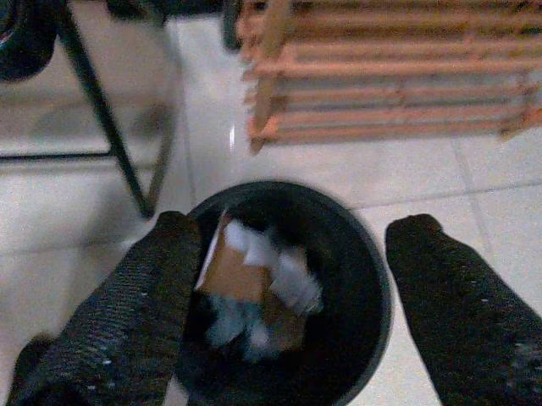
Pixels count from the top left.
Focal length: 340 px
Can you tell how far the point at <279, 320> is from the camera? 49.9 centimetres.
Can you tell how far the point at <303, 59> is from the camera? 41.4 centimetres.
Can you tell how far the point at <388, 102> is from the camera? 66.9 centimetres.
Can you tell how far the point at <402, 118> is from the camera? 66.1 centimetres.
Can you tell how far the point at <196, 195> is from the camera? 61.9 centimetres.
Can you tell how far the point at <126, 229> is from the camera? 59.1 centimetres.
